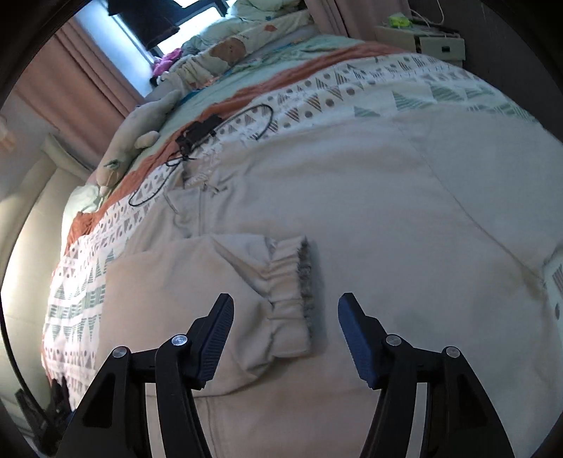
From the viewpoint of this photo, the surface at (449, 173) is 19 cm away.
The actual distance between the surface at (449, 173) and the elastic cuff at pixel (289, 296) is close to 23 cm.
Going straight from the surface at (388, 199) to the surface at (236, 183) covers 23 cm.
